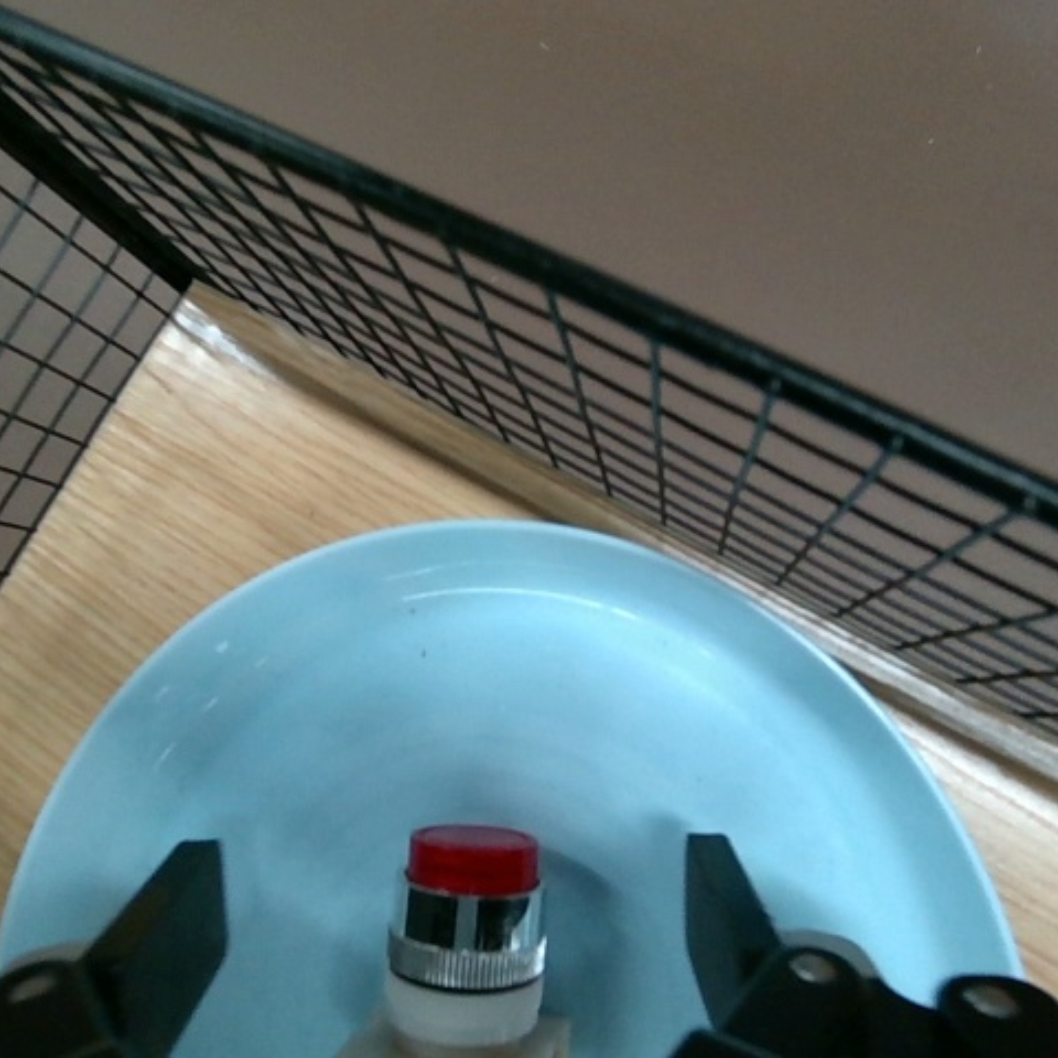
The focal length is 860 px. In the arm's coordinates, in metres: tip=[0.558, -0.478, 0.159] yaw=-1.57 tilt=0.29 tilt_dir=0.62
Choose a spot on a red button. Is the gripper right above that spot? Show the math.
Red button: at (468, 860)
Going straight down, the gripper lands at: (457, 861)
Offset right in the image ≈ 0.008 m
Offset up in the image ≈ 0.005 m
Image right, in the arm's axes = (cos(yaw), sin(yaw)) = (cos(-1.57), sin(-1.57)) = (0.001, -1.000)
Image up, in the arm's axes = (-sin(yaw), cos(yaw)) = (1.000, 0.001)
Move = offset right · image right + offset up · image up = 0.008 · (0.001, -1.000) + 0.005 · (1.000, 0.001) = (0.005, -0.008) m
Goal = tip + move = (0.558, -0.478) + (0.005, -0.008) = (0.563, -0.486) m
Length of the move = √(0.005² + (-0.008)²) = 0.009 m
Lined up (within 0.02 m)? 0.009 < 0.02, so yes
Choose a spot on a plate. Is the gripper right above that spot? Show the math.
Plate: at (552, 682)
Going straight down, the gripper lands at: (457, 861)
Offset right in the image ≈ 0.019 m
Offset up in the image ≈ 0.034 m
Image right, in the arm's axes = (cos(yaw), sin(yaw)) = (cos(-1.57), sin(-1.57)) = (0.001, -1.000)
Image up, in the arm's axes = (-sin(yaw), cos(yaw)) = (1.000, 0.001)
Move = offset right · image right + offset up · image up = 0.019 · (0.001, -1.000) + 0.034 · (1.000, 0.001) = (0.034, -0.019) m
Goal = tip + move = (0.558, -0.478) + (0.034, -0.019) = (0.592, -0.497) m
Length of the move = √(0.034² + (-0.019)²) = 0.039 m
Lined up (within 0.02 m)? 0.039 ≥ 0.02, so no
